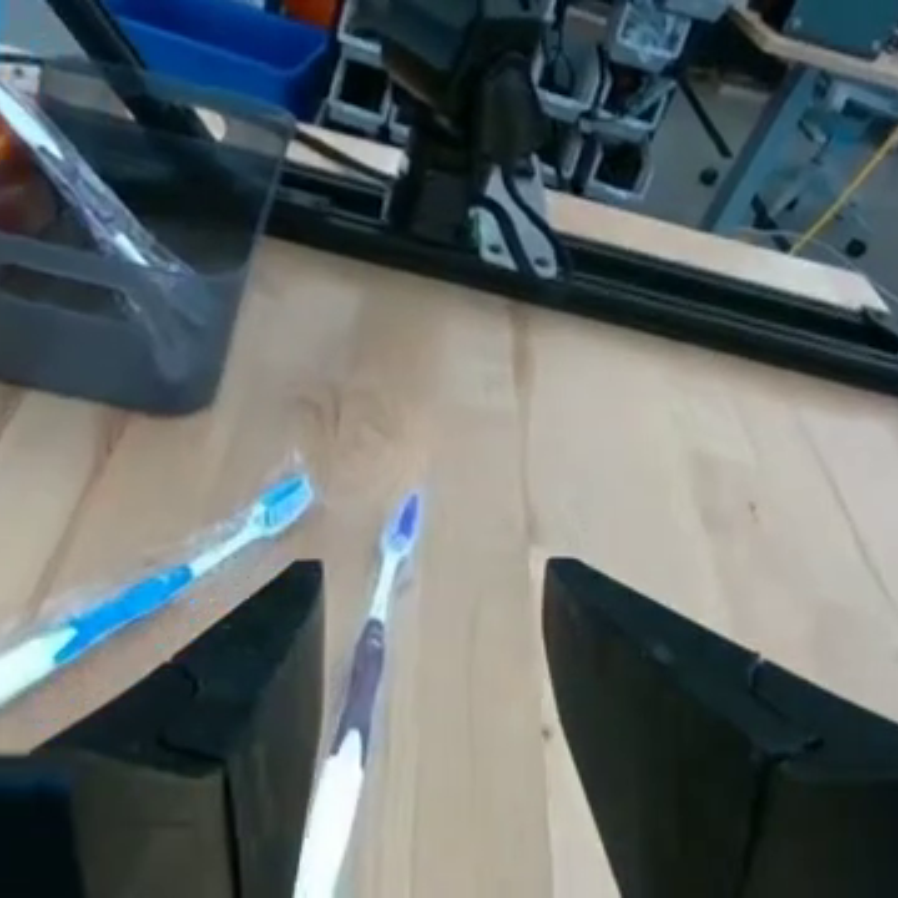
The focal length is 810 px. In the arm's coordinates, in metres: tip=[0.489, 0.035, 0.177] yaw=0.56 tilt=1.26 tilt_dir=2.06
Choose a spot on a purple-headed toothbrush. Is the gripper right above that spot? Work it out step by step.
Purple-headed toothbrush: at (375, 627)
Going straight down, the gripper lands: below the picture
Error right in the picture: about 0.029 m
Error up in the picture: about 0.127 m
Picture right, in the arm's axes = (cos(yaw), sin(yaw)) = (cos(0.56), sin(0.56)) = (0.847, 0.531)
Picture up, in the arm's axes = (-sin(yaw), cos(yaw)) = (-0.531, 0.847)
Move = error right * picture right + error up * picture up = 0.029 * (0.847, 0.531) + 0.127 * (-0.531, 0.847) = (-0.043, 0.123) m
Target = tip + move = (0.489, 0.035) + (-0.043, 0.123) = (0.446, 0.158) m
Length of the move = sqrt((-0.043)^2 + 0.123^2) = 0.130 m
Lined up (within 0.02 m)? 0.130 >= 0.02, so no
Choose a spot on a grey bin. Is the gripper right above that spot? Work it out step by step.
Grey bin: at (113, 278)
Going straight down, the gripper lands: below the picture
Error right in the picture: about -0.091 m
Error up in the picture: about 0.216 m
Picture right, in the arm's axes = (cos(yaw), sin(yaw)) = (cos(0.56), sin(0.56)) = (0.847, 0.531)
Picture up, in the arm's axes = (-sin(yaw), cos(yaw)) = (-0.531, 0.847)
Move = error right * picture right + error up * picture up = -0.091 * (0.847, 0.531) + 0.216 * (-0.531, 0.847) = (-0.192, 0.135) m
Target = tip + move = (0.489, 0.035) + (-0.192, 0.135) = (0.297, 0.170) m
Length of the move = sqrt((-0.192)^2 + 0.135^2) = 0.235 m
Lined up (within 0.02 m)? 0.235 >= 0.02, so no
